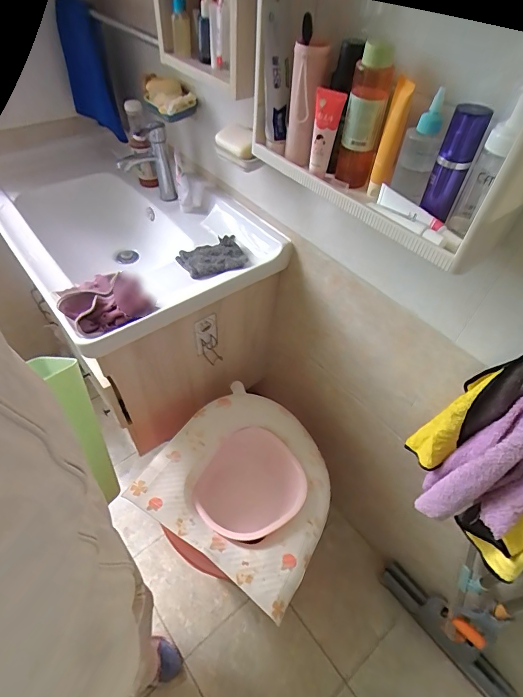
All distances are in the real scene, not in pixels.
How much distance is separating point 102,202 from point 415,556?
1.289 m

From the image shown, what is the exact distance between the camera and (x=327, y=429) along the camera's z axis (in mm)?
1073

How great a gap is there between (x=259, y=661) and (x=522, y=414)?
3.059ft

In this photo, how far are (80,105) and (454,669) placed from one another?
176.2cm

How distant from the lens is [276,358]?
1084 mm

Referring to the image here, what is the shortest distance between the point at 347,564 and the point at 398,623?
7.12 inches

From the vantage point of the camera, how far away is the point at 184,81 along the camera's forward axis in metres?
0.826

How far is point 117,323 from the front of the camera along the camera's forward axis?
0.685 meters

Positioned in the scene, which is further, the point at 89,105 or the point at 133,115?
the point at 89,105

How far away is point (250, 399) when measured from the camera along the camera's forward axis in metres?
0.962

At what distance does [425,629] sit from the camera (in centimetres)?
99.0

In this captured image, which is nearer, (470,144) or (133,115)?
(470,144)

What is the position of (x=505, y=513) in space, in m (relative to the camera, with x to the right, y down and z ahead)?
(0.364, 0.247, 0.568)

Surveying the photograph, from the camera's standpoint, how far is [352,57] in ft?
1.636

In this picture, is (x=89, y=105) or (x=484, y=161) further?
(x=89, y=105)

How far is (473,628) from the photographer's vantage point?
816mm

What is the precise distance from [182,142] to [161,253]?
277mm

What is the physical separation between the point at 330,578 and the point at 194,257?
3.121 feet

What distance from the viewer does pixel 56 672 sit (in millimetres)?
265

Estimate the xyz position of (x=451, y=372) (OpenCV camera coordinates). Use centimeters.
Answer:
(31.7, 3.9, 63.6)

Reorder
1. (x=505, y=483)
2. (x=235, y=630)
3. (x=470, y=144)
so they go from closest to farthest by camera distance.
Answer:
(x=470, y=144), (x=505, y=483), (x=235, y=630)

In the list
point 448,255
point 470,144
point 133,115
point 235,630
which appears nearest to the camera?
point 470,144

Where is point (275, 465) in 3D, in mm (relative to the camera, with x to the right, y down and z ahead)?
(31, 268, 871)
